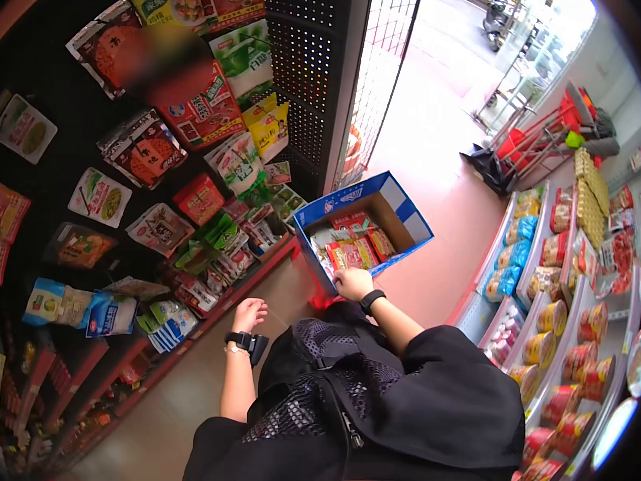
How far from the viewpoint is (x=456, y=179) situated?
5.171 feet

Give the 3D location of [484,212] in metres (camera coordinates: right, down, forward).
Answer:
(1.357, -0.226, 1.695)

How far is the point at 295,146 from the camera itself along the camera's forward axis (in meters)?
0.990

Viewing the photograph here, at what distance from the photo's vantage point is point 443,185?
163.5cm

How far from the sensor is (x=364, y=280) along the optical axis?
55.3 cm

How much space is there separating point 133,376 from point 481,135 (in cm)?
303.6

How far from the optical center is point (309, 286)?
1270 mm

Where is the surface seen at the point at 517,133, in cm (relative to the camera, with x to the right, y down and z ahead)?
(157.8, -82.4, 133.6)

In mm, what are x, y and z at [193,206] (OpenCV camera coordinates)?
(-350, -95, 613)

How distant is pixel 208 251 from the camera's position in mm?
952

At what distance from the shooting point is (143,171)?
1.384 ft

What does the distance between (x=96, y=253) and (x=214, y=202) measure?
0.380 metres

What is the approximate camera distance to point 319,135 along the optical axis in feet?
2.674

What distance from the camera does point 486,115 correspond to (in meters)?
1.758

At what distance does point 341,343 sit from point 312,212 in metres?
0.375

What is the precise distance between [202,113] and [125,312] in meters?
0.682
